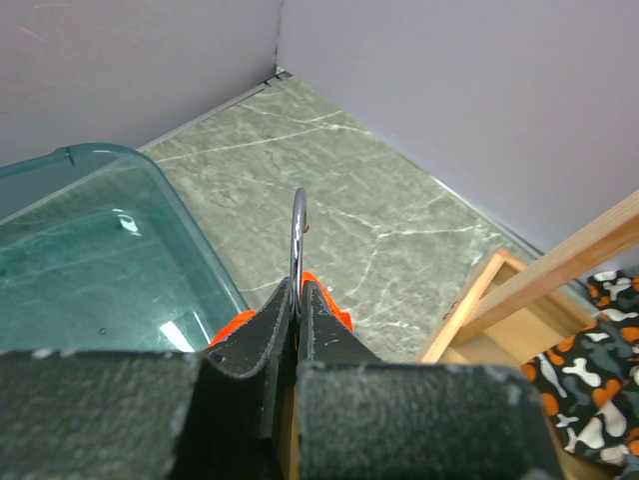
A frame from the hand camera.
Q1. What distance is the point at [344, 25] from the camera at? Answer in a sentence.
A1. The range from the camera to the point at [344, 25] is 0.589 m.

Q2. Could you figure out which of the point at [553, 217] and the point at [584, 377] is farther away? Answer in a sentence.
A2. Given the point at [553, 217] and the point at [584, 377], the farther one from the lens is the point at [553, 217].

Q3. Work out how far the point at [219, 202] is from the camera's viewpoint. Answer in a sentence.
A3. The distance between the lens and the point at [219, 202] is 0.532 m.

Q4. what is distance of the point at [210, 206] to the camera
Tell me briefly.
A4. The depth of the point at [210, 206] is 0.526 m.

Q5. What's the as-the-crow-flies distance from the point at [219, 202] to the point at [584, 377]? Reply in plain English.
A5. Straight-line distance, the point at [219, 202] to the point at [584, 377]: 0.510 m.

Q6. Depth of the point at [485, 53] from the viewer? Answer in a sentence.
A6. From the viewpoint of this photo, the point at [485, 53] is 0.492 m away.

